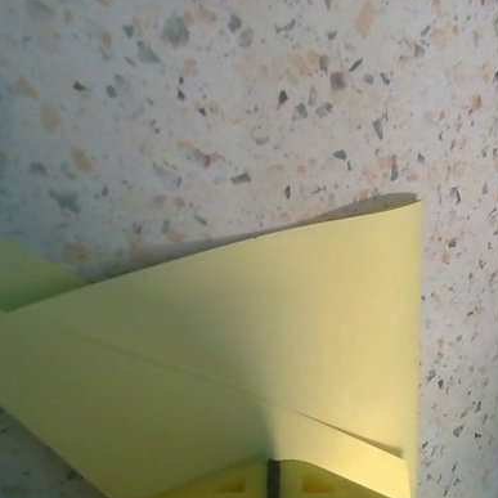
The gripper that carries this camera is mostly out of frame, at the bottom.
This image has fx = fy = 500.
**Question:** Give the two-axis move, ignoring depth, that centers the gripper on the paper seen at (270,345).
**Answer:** left 0.0 inches and up 1.1 inches

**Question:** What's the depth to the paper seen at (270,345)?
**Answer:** 3.4 inches

